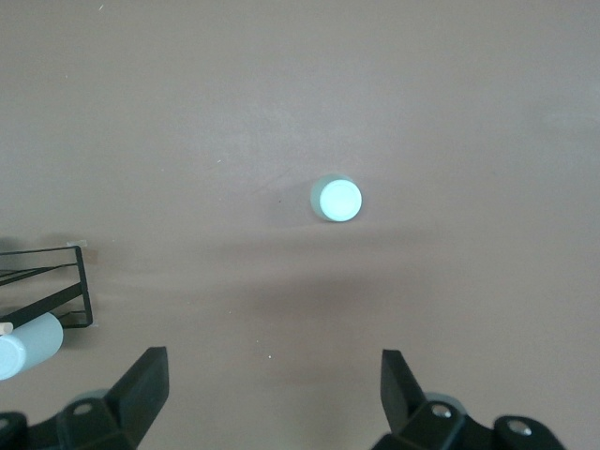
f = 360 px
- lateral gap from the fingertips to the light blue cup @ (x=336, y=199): 58 mm right.
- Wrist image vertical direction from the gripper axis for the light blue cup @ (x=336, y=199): Up.
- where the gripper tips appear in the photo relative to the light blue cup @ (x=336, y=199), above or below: Below.
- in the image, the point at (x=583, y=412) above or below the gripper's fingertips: Below.
